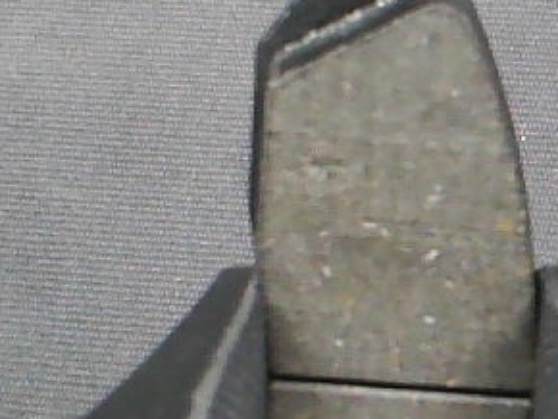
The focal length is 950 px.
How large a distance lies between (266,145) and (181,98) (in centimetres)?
21.1

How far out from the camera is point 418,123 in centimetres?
11.6

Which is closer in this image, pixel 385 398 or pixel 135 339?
pixel 385 398

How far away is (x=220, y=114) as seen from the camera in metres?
0.32

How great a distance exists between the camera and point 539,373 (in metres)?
0.12

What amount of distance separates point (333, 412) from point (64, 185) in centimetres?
21.9

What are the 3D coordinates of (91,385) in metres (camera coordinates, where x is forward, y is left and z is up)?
(0.310, 0.056, -0.053)

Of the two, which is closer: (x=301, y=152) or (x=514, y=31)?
(x=301, y=152)

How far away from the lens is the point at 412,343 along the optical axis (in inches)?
4.75

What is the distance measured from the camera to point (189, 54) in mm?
329

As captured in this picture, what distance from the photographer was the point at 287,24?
120mm

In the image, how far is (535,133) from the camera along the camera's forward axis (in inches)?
11.85

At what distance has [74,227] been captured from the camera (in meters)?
0.32

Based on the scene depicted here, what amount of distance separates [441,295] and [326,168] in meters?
0.02

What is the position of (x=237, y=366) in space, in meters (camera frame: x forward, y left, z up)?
(0.105, 0.004, -0.017)

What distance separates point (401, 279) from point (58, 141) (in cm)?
23.2

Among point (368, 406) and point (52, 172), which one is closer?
point (368, 406)

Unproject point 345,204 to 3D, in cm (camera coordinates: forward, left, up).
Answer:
(11.9, -0.8, 0.1)

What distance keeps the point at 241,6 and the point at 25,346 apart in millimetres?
131

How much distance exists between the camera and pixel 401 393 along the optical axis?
0.404 ft
